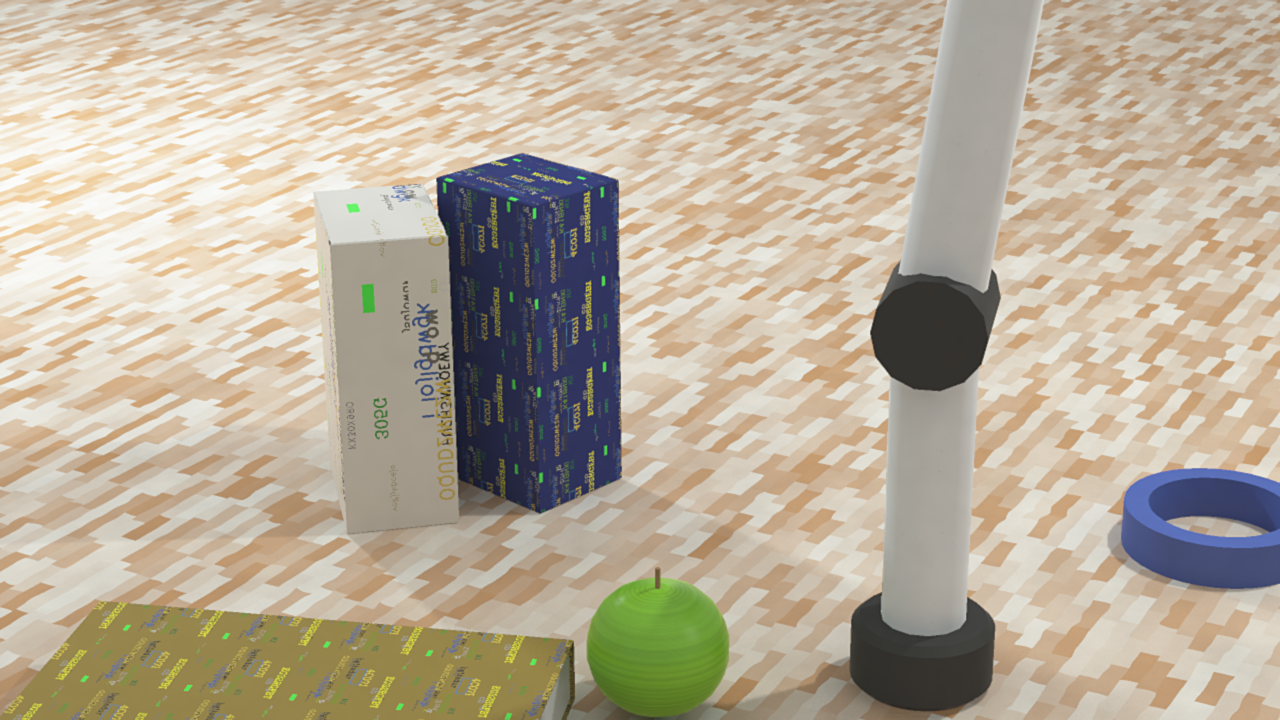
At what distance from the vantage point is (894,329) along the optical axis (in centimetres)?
101.5

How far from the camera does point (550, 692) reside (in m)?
1.03

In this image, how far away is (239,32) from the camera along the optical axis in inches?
94.23

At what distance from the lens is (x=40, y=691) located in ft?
3.41

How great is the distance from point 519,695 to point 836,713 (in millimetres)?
156

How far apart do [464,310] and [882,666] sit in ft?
1.13

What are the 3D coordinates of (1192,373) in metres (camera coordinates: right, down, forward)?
(0.361, 0.009, 1.478)

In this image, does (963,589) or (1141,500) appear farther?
(1141,500)

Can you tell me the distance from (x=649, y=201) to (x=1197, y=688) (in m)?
0.83

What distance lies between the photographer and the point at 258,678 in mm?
1048

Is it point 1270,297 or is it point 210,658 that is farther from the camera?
point 1270,297

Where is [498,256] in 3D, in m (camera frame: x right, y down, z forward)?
(-0.078, -0.057, 1.249)

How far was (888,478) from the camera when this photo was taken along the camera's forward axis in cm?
106.3

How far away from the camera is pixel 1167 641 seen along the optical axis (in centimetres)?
114.2

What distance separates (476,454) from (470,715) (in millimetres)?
314

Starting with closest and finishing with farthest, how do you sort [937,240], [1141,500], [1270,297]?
[937,240]
[1141,500]
[1270,297]

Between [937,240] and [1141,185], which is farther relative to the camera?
[1141,185]

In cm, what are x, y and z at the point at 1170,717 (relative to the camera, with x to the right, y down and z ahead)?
(25.1, 16.9, 107.2)

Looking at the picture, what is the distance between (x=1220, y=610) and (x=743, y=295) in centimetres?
53.4

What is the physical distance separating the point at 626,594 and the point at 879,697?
0.435ft

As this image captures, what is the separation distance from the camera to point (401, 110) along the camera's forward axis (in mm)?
2098

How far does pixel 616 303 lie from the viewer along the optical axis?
128.7cm

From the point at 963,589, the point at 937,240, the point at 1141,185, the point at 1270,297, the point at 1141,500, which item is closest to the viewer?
the point at 937,240
